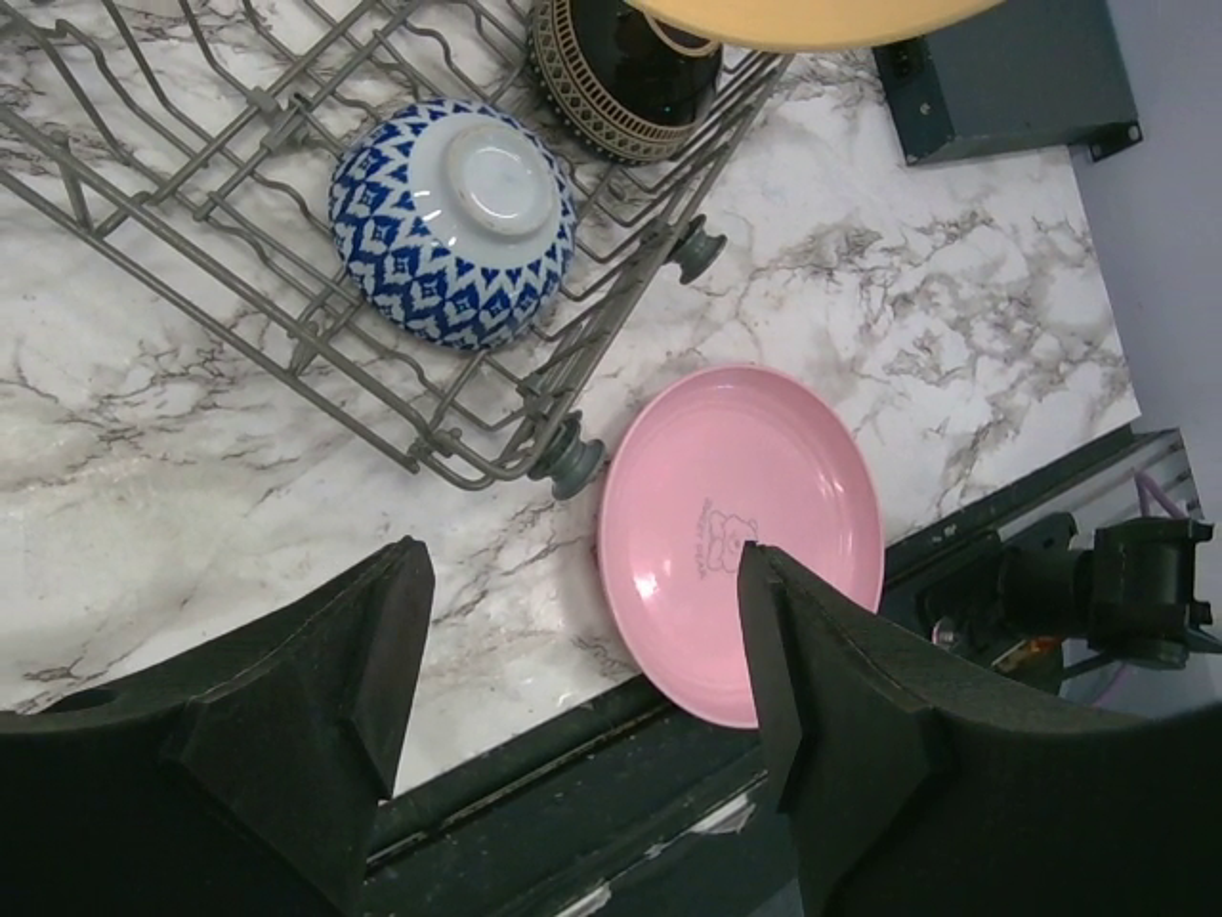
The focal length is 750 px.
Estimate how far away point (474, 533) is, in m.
0.362
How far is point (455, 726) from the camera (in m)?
0.346
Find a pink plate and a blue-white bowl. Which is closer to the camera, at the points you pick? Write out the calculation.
Pink plate: pixel (736, 457), depth ≈ 43.7 cm
Blue-white bowl: pixel (451, 201), depth ≈ 30.4 cm
Depths: 30.4 < 43.7
Answer: blue-white bowl
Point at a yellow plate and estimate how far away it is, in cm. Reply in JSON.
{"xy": [825, 37], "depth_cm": 20.3}
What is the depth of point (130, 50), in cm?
28.7
